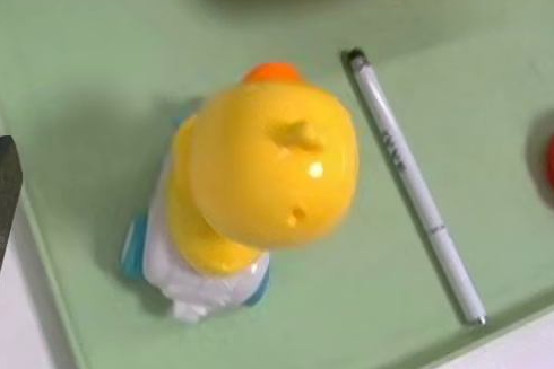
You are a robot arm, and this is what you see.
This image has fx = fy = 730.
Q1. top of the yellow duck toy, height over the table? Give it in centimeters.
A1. 12.2

